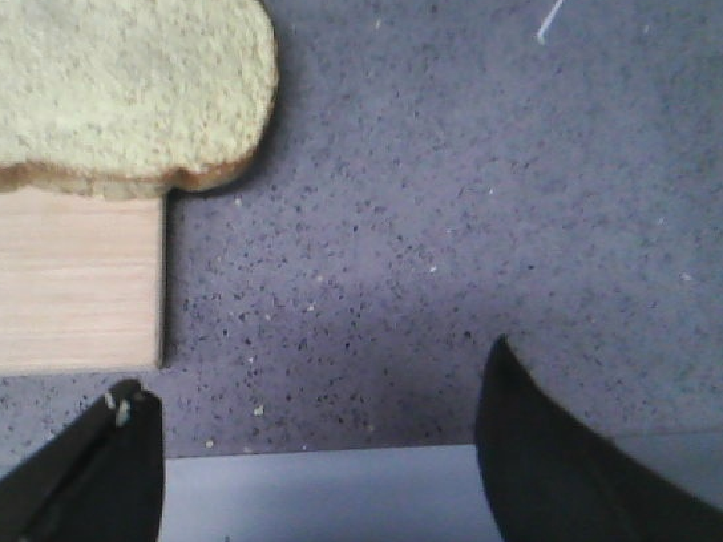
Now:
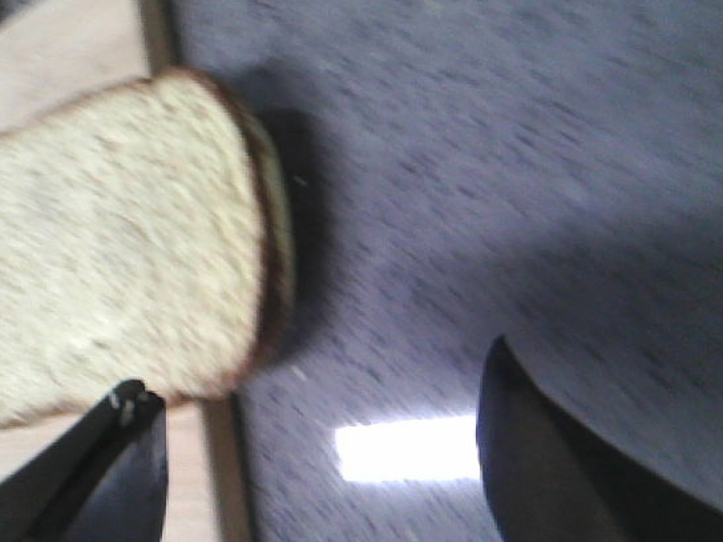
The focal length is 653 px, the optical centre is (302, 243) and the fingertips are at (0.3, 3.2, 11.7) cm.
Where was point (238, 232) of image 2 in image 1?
[257, 80]
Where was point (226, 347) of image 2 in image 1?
[233, 147]
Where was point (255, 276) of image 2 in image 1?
[266, 109]
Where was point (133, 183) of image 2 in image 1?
[165, 26]
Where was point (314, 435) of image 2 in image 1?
[240, 244]
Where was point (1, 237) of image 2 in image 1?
out of view
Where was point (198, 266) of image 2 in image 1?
[218, 92]
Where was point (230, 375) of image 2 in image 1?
[231, 164]
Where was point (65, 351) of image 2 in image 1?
[47, 124]
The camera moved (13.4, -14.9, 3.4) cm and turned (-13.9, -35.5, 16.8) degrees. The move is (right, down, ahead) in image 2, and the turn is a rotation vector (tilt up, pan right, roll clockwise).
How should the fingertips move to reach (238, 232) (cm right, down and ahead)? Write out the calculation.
Same point in image 1: (257, 80)
Lens distortion: small
Corrected for the turn = (257, 80) rotated by (13.9, 35.5, -16.8) degrees = (625, -190)
Disparity in y = -190 - 232 = -422 px
Pixels from centre = -190 - 243 = -433 px
Depth = (focal length * move down - pixels from centre * move ahead) / disparity = (653 * (-14.9) - (-433) * 3.4) / (-422) = (-9729.7 - (-1472.2)) / (-422) = -8257.5 / (-422) = 19.6 cm
Right of the camera = (x - centre x) * depth / focal length = (238 - 302) * 19.6 / 653 = -1.9 cm
Down from the camera = (y - centre y) * depth / focal length = (232 - 243) * 19.6 / 653 = -0.3 cm
Offset = (right, down, depth) - fingertips = (-1.9, -0.3, 19.6) - (0.3, 3.2, 11.7) = (-2.2, -3.5, 7.9) cm
Is that point where the fingertips would close? no
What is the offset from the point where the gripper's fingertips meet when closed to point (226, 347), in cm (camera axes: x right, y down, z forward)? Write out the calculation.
Same point in image 1: (233, 147)
Lens distortion: small
Corrected for the turn = (233, 147) rotated by (13.9, 35.5, -16.8) degrees = (616, -90)
Disparity in y = -90 - 347 = -437 px
Pixels from centre = -90 - 243 = -333 px
Depth = (focal length * move down - pixels from centre * move ahead) / disparity = (653 * (-14.9) - (-333) * 3.4) / (-437) = (-9729.7 - (-1132.2)) / (-437) = -8597.5 / (-437) = 19.7 cm
Right of the camera = (x - centre x) * depth / focal length = (226 - 302) * 19.7 / 653 = -2.3 cm
Down from the camera = (y - centre y) * depth / focal length = (347 - 243) * 19.7 / 653 = 3.1 cm
Offset = (right, down, depth) - fingertips = (-2.3, 3.1, 19.7) - (0.3, 3.2, 11.7) = (-2.6, -0.1, 8.0) cm
Is that point where the fingertips would close? no
